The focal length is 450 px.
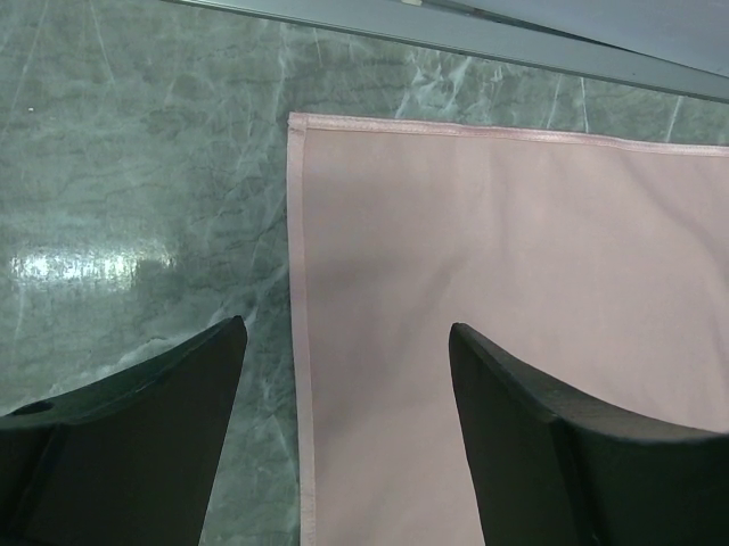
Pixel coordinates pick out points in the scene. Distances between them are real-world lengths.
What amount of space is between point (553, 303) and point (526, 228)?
0.175ft

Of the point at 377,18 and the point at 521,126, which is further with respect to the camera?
the point at 521,126

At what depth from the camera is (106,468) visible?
71 mm

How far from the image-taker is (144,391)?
0.277 ft

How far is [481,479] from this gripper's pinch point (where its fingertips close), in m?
0.062

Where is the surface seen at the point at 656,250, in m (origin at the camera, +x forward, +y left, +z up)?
(0.319, -0.212, 0.018)

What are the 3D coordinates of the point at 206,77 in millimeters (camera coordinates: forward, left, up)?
(209, 74, 94)

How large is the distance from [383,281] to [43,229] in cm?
16.1

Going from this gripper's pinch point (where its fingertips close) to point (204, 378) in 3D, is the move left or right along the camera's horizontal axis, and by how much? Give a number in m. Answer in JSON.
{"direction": "left", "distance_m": 0.034}

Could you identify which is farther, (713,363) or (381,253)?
(713,363)

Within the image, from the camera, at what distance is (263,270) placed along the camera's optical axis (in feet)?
0.737

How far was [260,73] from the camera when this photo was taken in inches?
8.57

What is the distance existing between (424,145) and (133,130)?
0.147m

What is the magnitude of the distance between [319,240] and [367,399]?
0.303 ft

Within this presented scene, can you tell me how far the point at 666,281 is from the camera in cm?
32.5

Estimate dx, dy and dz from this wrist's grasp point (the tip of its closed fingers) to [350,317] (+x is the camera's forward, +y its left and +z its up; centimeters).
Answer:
(9.3, 0.1, -0.5)

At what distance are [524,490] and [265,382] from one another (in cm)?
16.9

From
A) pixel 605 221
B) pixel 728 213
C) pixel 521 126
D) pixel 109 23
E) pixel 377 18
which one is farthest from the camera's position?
pixel 728 213

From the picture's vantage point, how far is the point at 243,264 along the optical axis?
22.1 cm

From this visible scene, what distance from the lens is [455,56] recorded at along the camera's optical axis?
0.832 ft

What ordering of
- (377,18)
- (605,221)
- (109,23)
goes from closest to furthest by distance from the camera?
(109,23) < (377,18) < (605,221)

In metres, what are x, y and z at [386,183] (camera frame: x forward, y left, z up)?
(0.244, -0.013, 0.050)

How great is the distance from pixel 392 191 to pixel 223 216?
9.0cm

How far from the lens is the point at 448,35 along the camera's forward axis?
25.2 cm

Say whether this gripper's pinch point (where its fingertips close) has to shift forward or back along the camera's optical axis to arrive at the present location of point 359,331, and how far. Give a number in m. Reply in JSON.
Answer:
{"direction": "forward", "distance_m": 0.095}

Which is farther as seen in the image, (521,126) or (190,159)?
(521,126)

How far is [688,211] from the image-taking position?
328 mm
